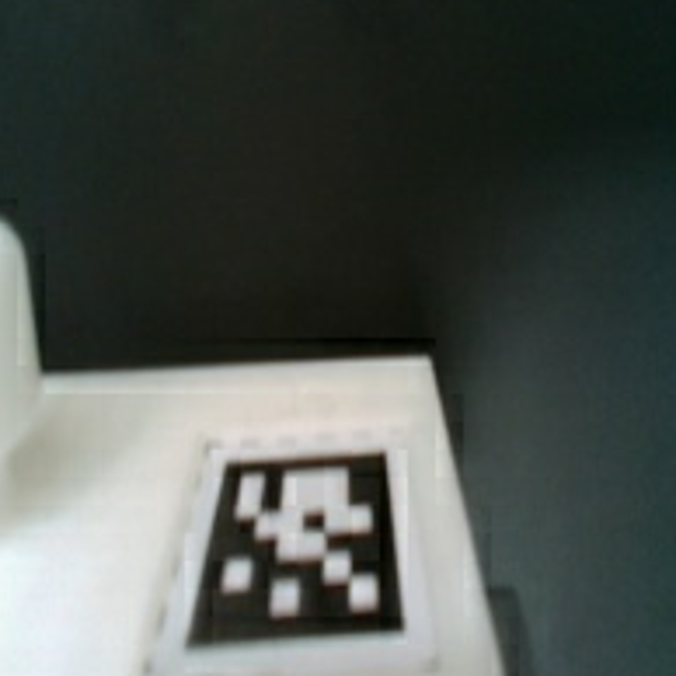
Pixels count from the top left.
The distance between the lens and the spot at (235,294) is 94 mm.
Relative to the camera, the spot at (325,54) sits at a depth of 87 mm.
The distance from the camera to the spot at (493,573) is 106 mm.
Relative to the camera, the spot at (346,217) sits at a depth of 92 mm.
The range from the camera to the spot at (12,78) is 86 mm.
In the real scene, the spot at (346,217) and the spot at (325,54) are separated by 15 mm, point to point.
